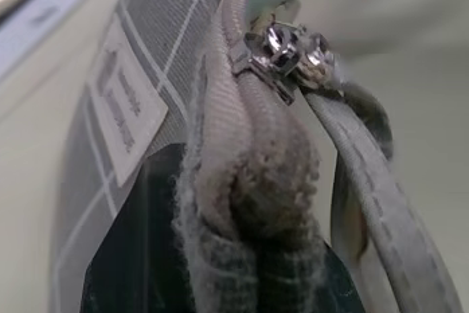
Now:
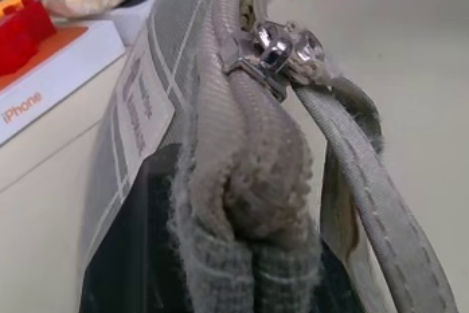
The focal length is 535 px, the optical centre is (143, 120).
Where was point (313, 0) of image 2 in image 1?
hidden
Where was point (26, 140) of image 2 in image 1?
out of view
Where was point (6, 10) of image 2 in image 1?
out of view
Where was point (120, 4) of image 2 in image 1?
out of view
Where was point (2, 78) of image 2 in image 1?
out of view
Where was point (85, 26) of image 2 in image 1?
out of view
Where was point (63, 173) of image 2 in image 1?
out of view
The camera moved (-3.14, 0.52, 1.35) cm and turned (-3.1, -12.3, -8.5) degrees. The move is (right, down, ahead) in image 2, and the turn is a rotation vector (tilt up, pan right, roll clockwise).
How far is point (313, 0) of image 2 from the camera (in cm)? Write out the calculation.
Same point in image 1: hidden, so can't triangulate
Estimated depth ≈ 32.2 cm
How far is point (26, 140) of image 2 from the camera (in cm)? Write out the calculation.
Same point in image 1: out of view, so can't triangulate
Estimated depth ≈ 32.7 cm
